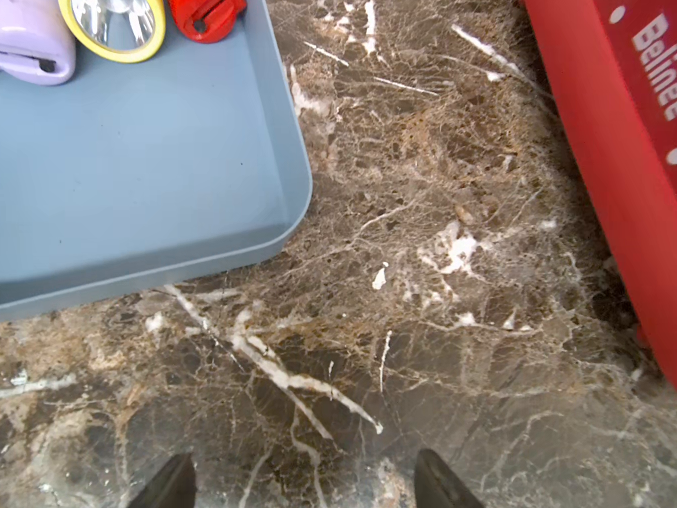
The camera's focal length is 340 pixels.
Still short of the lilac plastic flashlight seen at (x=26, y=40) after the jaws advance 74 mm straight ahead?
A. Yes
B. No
A.

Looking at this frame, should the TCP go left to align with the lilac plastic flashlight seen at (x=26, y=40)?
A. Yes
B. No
A.

